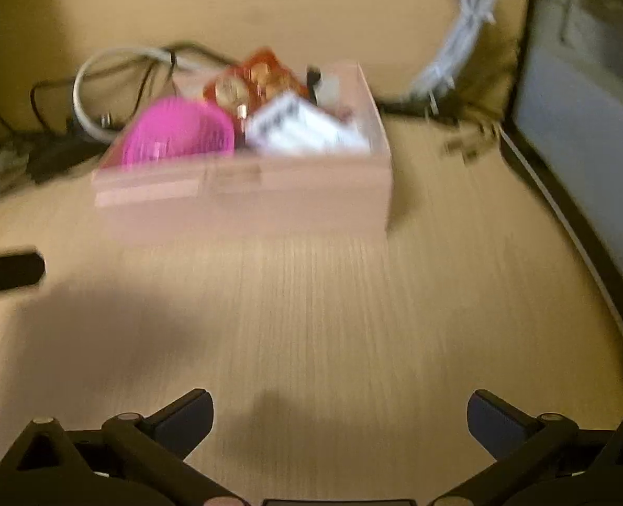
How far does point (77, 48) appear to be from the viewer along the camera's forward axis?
13.95 inches

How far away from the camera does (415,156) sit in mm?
351

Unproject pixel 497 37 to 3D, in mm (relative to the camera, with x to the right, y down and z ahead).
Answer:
(187, -235, 334)

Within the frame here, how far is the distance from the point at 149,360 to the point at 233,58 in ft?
1.069

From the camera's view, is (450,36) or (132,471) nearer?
(132,471)

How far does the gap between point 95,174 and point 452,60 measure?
0.335m

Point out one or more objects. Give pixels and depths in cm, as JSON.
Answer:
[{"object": "red snack packet", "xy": [256, 80], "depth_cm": 30.9}, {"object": "white battery holder", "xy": [303, 127], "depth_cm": 27.1}, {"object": "pink box", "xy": [251, 193], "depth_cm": 25.0}, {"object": "magenta strainer", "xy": [177, 133], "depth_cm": 23.8}]

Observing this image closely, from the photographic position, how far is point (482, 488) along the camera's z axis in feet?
0.181

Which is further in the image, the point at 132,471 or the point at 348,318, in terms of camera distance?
the point at 348,318

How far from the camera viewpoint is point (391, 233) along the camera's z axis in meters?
0.277

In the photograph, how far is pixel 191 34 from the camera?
36.3 centimetres

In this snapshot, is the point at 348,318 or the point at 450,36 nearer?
the point at 348,318

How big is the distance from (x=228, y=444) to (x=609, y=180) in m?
0.276

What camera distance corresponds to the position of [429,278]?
24.6cm

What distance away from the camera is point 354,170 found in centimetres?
24.0

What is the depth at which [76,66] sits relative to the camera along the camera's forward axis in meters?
0.370

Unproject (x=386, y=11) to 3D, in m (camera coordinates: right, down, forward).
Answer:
(0.072, -0.253, 0.344)

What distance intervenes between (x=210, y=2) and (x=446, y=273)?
1.154ft
